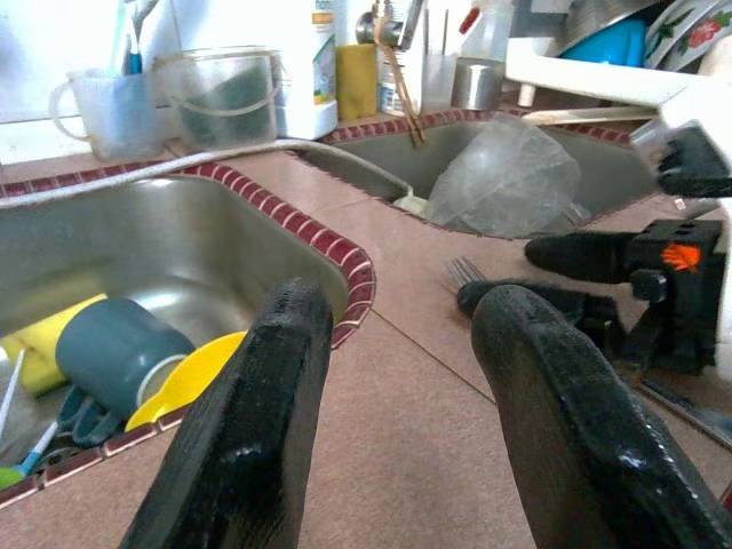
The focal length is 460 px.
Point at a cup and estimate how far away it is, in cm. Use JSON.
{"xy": [116, 103], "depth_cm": 42.5}
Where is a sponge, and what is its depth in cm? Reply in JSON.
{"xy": [37, 337], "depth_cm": 41.0}
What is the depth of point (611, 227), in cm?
34.6
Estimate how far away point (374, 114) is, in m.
0.650
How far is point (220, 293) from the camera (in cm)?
48.1
